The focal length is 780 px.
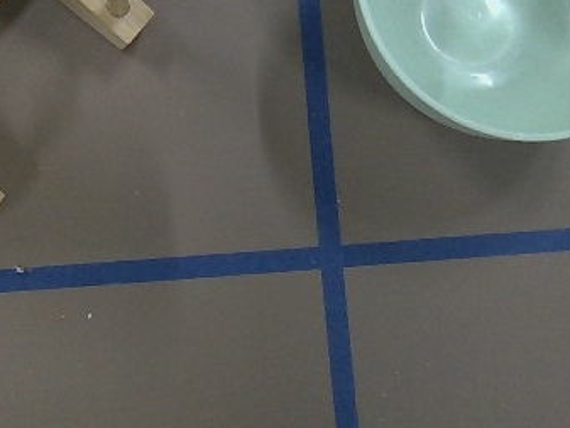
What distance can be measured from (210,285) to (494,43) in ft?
0.543

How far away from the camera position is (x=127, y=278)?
340 mm

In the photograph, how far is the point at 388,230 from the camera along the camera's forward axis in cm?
35.9

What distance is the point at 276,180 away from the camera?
1.160ft

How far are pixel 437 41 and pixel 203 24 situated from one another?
104 mm

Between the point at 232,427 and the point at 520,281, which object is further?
the point at 520,281

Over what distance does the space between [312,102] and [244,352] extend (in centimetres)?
11.6

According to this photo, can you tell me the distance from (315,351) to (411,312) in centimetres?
4.7

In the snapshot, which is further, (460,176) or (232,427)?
(460,176)

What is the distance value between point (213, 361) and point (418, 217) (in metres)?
0.112

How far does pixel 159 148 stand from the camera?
34.7 cm

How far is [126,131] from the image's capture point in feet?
1.133

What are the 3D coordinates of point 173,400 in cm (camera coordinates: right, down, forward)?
(-4.9, 8.1, 33.9)

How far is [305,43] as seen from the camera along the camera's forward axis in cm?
35.9

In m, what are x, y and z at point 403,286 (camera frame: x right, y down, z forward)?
(0.052, 0.032, 0.358)

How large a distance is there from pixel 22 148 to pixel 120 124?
4.5 cm

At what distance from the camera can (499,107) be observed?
1.139ft

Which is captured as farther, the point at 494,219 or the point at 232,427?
the point at 494,219

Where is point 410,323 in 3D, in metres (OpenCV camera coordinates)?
(0.055, 0.049, 0.357)

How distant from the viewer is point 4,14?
0.340m

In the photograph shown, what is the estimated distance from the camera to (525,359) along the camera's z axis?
36.3 centimetres
